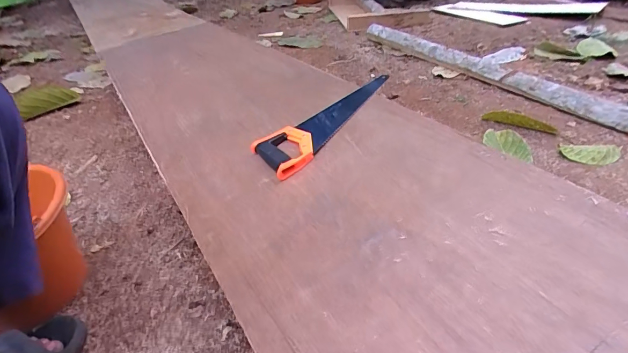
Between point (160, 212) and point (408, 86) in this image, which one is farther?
point (408, 86)

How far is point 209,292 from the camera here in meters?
0.568

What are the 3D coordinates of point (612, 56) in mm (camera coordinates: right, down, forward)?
(953, -384, 1175)

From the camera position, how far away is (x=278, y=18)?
1.982 metres

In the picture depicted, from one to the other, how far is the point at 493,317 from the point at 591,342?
9.1cm

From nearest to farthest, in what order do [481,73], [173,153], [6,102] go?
[6,102] → [173,153] → [481,73]

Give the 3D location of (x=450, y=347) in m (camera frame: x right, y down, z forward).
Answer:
(0.146, 0.183, 0.394)

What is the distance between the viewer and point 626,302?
399 millimetres

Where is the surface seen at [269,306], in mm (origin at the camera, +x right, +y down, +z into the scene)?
(-56, 164, 463)

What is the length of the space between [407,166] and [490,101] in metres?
0.532

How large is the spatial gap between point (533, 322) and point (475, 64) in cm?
94.2

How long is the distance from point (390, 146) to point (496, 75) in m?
0.609

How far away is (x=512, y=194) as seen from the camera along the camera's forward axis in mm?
536

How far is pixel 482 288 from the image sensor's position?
1.426ft

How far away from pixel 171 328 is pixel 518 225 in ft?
1.650

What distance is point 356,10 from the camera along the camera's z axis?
2.160m

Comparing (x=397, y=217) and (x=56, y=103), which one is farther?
(x=56, y=103)

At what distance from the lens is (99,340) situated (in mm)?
520

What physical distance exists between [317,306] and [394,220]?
0.166 m

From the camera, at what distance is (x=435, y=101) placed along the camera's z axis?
101.2cm

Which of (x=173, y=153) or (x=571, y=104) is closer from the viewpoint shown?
(x=173, y=153)

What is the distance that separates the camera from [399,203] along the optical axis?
0.554 m

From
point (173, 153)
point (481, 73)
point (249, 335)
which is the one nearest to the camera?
point (249, 335)
